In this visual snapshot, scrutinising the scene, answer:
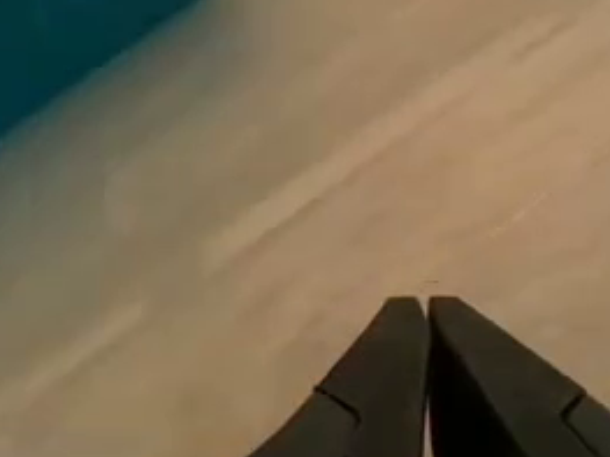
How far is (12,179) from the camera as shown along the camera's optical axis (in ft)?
0.82

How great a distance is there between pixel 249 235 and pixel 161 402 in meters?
0.06

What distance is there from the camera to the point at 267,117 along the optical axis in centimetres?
25.1

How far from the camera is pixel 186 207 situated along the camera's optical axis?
24.6 cm

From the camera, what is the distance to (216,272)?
0.24 meters

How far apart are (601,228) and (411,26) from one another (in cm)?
9.3

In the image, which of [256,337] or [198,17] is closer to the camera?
[256,337]

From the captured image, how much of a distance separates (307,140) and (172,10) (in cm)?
6.3

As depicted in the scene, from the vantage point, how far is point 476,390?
0.07 metres

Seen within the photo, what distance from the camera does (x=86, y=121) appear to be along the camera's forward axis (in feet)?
0.83

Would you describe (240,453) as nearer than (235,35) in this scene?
Yes

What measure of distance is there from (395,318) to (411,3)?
0.19 meters

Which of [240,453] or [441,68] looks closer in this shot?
[240,453]

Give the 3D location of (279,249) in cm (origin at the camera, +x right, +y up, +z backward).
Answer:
(-0.8, -0.7, -24.3)

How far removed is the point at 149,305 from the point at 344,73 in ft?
0.33

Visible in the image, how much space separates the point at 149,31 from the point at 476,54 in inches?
4.40

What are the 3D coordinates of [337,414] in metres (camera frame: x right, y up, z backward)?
(0.003, -0.017, -0.071)

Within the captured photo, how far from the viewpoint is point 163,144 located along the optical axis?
0.25 metres

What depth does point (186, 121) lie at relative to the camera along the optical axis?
252 millimetres

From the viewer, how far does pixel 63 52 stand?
22.9cm

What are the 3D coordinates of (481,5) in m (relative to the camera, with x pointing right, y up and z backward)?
(0.062, 0.078, -0.258)
